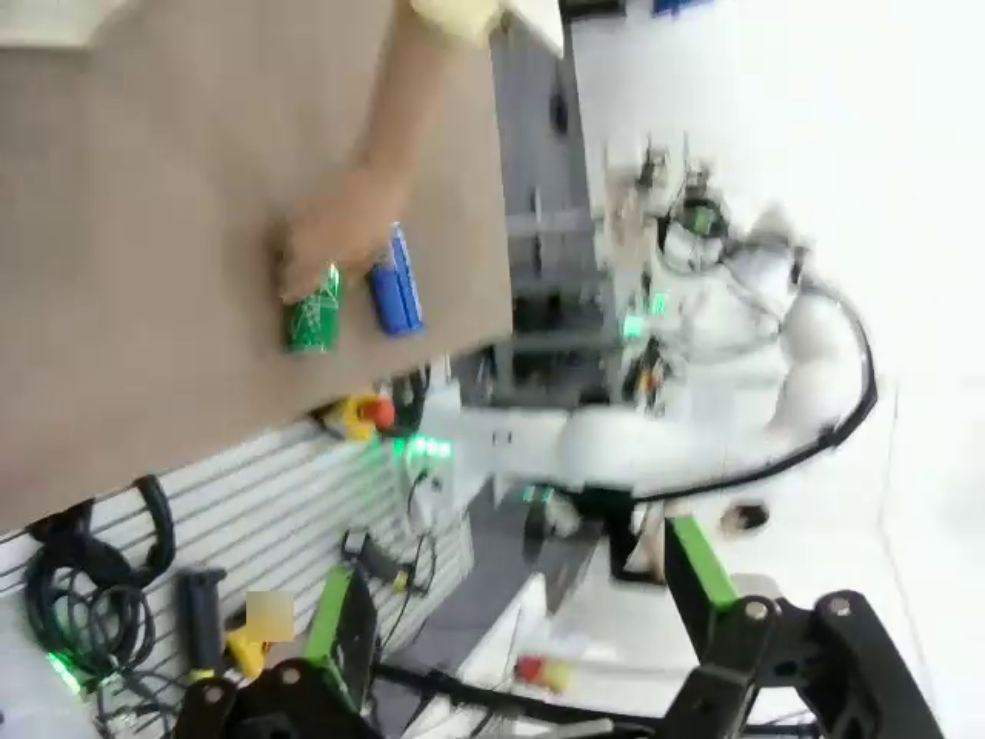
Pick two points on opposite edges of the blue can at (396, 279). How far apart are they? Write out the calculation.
Physical size: about 5.7 cm
Edges: (369, 286), (413, 276)
Apparent size = sqrt((413 - 369)^2 + (286 - 276)^2) = 45 px
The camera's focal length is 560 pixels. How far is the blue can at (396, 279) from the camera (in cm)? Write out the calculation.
Distance = focal length * physical size / apparent size = 560 * 5.7 / 45 = 70.9 cm
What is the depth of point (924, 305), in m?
3.452
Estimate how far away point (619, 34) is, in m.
3.967
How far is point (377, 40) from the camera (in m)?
0.667
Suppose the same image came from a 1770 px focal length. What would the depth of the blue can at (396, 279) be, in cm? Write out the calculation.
Distance = focal length * physical size / apparent size = 1770 * 5.7 / 45 = 224.2 cm
